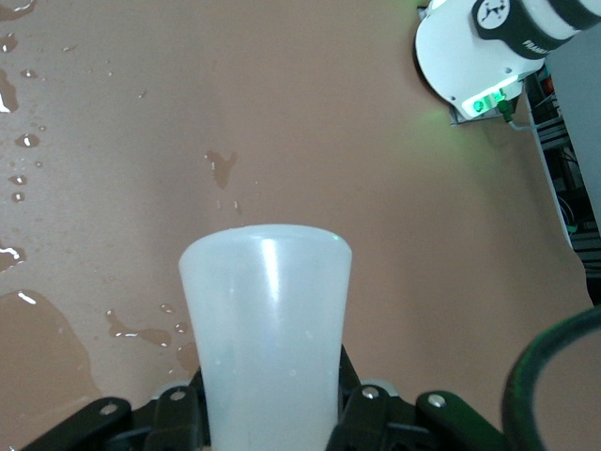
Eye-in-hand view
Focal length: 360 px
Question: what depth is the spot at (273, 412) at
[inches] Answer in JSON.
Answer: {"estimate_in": 5}

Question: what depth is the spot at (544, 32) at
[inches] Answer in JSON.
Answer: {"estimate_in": 16}

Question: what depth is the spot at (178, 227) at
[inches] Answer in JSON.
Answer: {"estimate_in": 14}

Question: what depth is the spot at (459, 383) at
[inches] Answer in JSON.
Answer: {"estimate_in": 19}

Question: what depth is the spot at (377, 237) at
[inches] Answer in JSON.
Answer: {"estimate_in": 18}

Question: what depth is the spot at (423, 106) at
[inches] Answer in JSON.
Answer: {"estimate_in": 20}

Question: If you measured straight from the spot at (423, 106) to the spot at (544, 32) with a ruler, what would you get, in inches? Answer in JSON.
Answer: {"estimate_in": 6}

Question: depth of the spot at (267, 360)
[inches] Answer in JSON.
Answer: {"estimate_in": 5}

